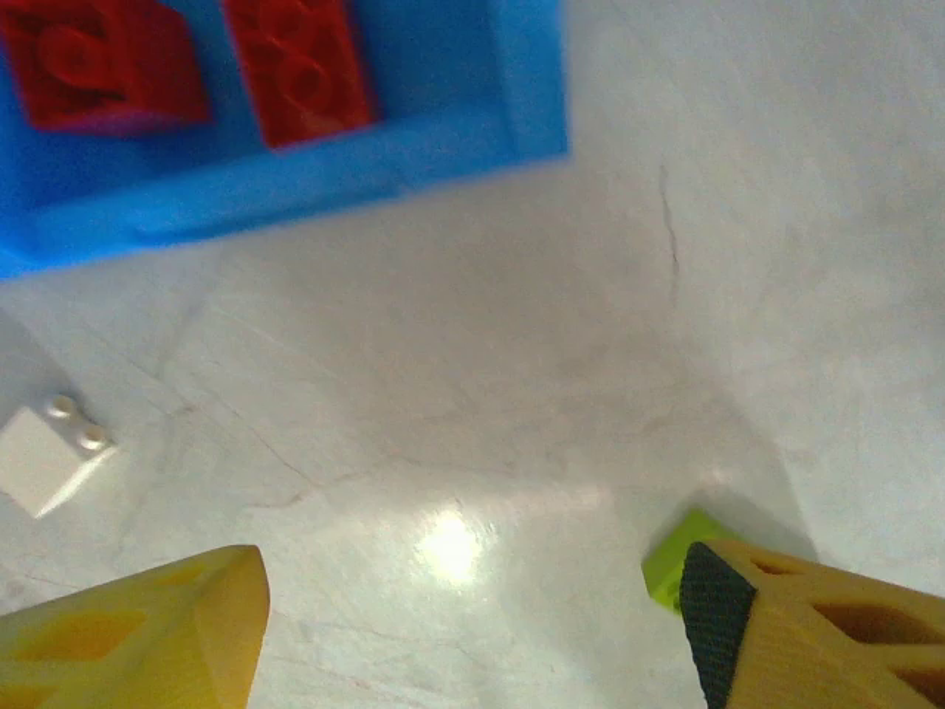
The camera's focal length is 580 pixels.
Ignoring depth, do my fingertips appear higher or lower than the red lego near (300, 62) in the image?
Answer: Lower
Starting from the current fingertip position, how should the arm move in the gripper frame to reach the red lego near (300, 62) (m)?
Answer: Left 0.048 meters, then up 0.075 meters, then forward 0.113 meters
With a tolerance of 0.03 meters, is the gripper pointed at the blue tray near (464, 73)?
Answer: No
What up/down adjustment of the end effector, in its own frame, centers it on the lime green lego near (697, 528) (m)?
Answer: Down 0.073 meters
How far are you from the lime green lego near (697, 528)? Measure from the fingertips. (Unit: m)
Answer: 0.142 meters
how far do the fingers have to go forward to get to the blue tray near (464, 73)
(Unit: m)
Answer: 0.128 meters
